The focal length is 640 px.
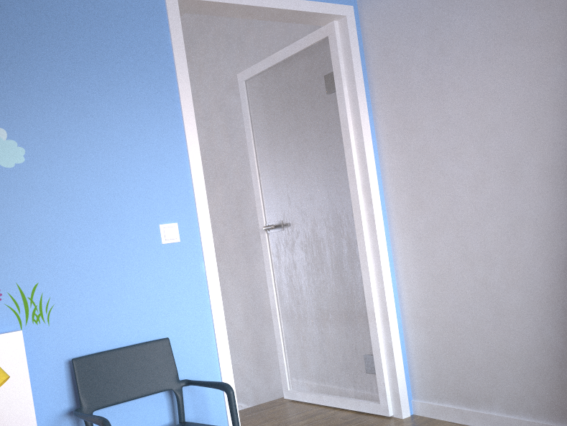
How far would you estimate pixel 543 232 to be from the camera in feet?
8.32

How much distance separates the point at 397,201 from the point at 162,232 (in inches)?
48.7

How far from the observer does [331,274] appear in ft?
11.6

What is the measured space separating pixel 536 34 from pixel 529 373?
4.51 ft

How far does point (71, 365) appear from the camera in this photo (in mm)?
2367

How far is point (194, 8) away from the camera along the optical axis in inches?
116

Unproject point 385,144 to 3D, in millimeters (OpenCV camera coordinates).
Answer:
(521, -348, 3267)

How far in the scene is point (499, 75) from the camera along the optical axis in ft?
8.74

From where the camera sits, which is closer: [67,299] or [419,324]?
[67,299]

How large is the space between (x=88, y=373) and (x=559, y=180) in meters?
1.93

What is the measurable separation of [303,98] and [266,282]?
1369 millimetres

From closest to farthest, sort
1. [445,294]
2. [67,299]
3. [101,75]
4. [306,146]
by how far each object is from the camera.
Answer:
[67,299], [101,75], [445,294], [306,146]

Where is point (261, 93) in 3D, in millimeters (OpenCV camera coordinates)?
(-128, -712, 3904)

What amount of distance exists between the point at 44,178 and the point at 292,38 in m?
1.95

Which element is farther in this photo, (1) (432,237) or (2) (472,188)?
(1) (432,237)

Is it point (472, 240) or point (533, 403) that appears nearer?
point (533, 403)

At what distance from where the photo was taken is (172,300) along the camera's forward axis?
8.57 feet

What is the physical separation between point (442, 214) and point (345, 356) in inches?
40.2

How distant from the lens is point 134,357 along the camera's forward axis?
8.01 feet

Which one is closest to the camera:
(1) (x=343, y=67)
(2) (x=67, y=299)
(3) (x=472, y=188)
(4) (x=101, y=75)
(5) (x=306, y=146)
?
(2) (x=67, y=299)

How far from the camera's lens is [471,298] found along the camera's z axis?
2869 mm

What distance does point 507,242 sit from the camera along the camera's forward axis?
2.68 meters

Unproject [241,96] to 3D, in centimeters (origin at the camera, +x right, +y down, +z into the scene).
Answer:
(-26, -72, 406)
